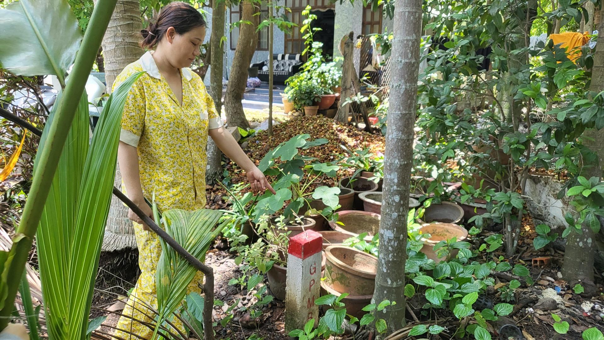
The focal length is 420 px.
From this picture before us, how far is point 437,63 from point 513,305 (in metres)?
1.40

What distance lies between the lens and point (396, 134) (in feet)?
5.30

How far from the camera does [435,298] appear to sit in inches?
68.2

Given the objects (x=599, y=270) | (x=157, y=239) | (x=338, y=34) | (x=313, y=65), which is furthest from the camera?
(x=338, y=34)

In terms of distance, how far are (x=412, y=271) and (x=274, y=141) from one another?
3.59m

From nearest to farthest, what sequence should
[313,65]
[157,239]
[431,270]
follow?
[157,239] → [431,270] → [313,65]

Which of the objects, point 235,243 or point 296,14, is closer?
point 235,243

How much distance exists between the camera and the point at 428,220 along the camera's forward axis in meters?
3.42

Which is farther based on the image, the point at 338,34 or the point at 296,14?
the point at 296,14

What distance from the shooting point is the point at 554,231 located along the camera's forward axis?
2.95 m

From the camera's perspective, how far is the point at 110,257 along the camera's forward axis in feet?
9.21

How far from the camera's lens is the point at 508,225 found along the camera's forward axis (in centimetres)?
270

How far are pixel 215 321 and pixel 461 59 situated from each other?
6.79 ft

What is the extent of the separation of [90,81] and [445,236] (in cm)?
342

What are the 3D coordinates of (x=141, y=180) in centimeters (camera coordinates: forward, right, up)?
(180, -69, -5)

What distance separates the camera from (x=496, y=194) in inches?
95.1

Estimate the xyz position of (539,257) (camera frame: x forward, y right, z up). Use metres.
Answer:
(2.74, 1.55, -0.57)

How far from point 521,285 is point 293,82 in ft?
17.7

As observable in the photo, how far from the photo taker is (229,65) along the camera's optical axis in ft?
45.6

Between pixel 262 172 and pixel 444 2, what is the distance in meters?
1.78

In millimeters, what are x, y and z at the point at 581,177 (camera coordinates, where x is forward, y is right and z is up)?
(1915, 1275, -35)

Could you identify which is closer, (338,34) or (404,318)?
(404,318)

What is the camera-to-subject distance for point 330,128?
239 inches
